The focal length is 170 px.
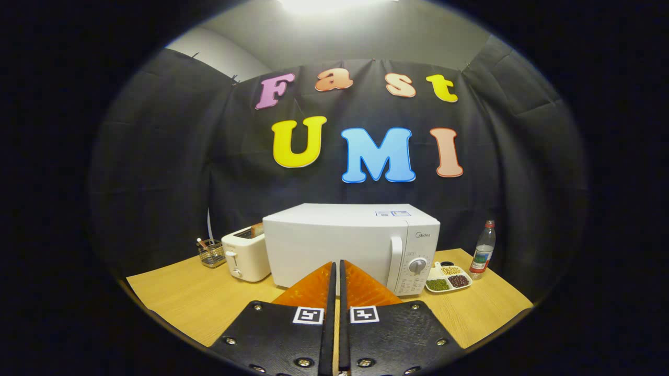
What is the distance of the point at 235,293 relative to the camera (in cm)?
32.1

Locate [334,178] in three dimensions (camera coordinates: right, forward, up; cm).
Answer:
(-2.3, 78.7, 8.8)

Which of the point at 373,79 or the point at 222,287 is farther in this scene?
the point at 373,79

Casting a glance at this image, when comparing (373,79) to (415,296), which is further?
(373,79)

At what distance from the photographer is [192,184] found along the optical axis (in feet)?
2.345

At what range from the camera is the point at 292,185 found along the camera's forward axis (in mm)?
812

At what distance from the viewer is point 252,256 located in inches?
15.31

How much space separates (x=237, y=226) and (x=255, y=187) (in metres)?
0.289

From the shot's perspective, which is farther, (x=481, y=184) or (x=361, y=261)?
(x=481, y=184)

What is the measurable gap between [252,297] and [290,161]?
0.703m

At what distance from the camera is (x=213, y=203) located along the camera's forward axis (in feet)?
2.779

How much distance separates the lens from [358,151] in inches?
30.46

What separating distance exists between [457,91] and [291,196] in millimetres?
1276

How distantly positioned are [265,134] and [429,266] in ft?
3.264

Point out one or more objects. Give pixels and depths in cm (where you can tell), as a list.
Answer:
- small wire basket [210, 253]
- round dial [416, 265]: 30.8 cm
- wooden table [198, 297]
- toaster [245, 255]: 37.7 cm
- white microwave [349, 246]: 33.2 cm
- bottle [483, 253]

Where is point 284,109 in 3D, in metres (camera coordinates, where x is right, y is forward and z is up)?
(-0.323, 0.844, 0.567)

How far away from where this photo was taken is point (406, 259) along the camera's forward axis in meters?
0.315

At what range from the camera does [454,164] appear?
71.2 centimetres
